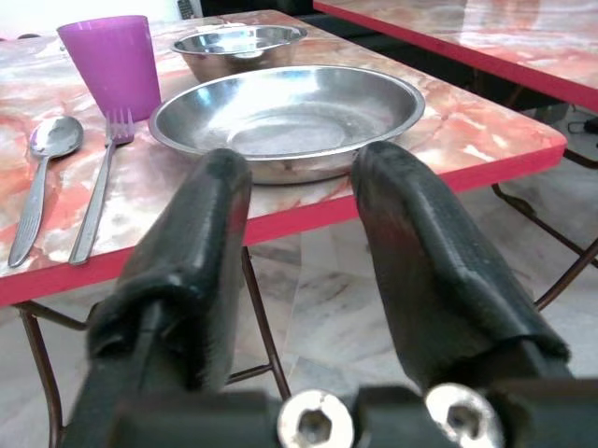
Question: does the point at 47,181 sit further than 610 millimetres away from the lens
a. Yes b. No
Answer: b.

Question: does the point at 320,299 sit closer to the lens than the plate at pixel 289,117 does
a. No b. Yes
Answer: a.

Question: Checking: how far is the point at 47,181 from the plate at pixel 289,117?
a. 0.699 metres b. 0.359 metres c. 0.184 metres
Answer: c.

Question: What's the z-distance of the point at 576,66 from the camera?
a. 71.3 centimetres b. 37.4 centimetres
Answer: b.

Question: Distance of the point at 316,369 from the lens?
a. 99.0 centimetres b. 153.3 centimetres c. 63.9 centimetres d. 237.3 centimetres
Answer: a.

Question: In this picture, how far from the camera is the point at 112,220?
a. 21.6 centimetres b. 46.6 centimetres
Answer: a.

